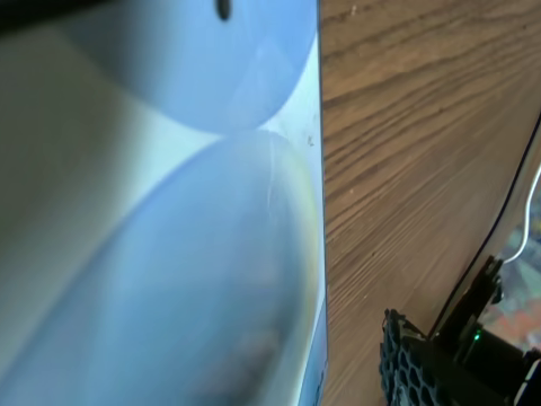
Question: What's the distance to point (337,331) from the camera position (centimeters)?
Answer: 16.8 cm

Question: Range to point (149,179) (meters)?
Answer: 0.069 m

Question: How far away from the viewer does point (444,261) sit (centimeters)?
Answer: 27.9 cm

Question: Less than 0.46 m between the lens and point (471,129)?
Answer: yes

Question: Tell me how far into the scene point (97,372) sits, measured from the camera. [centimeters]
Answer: 7.7 cm

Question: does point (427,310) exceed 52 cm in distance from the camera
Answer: no

